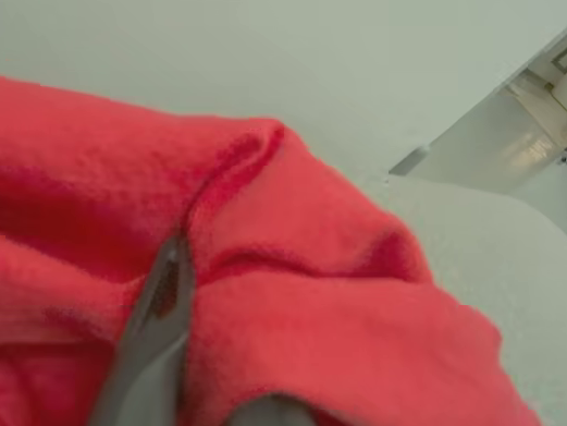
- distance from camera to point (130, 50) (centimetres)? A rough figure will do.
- 60 centimetres
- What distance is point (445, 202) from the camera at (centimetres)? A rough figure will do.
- 60 centimetres
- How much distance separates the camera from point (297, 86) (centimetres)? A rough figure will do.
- 80 centimetres
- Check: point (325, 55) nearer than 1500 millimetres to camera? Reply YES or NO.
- YES
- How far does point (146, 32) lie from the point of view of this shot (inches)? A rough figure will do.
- 23 inches
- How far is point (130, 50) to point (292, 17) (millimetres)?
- 210 millimetres
